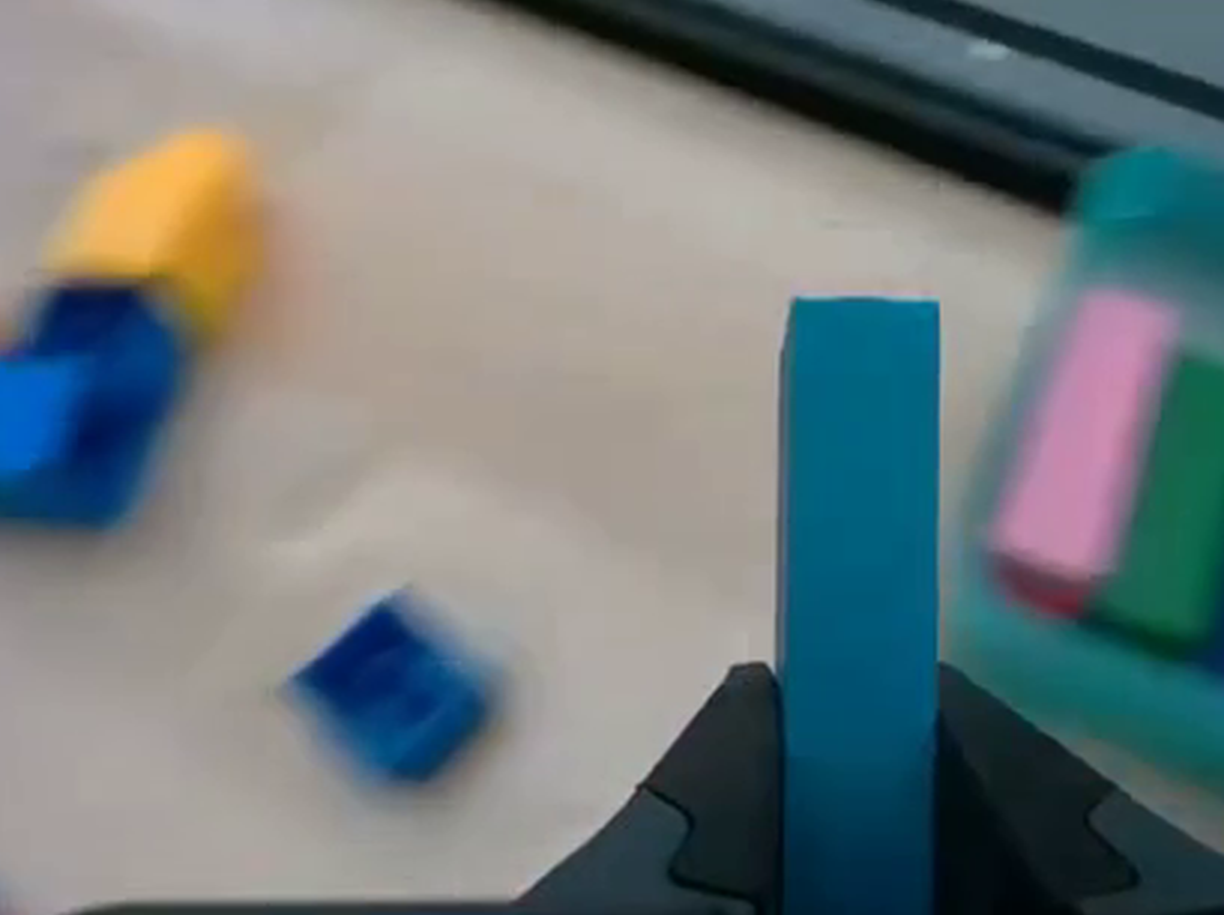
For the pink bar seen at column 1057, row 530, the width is 2.5 cm.
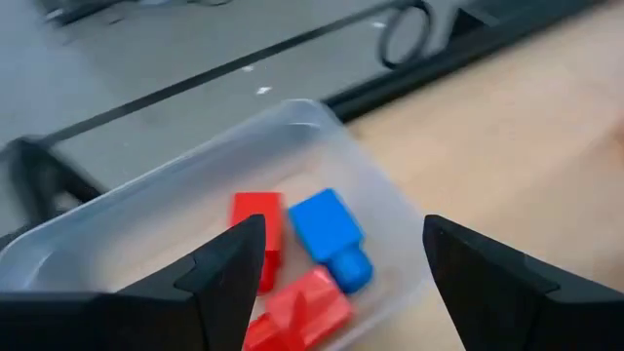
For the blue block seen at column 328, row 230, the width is 3.1 cm.
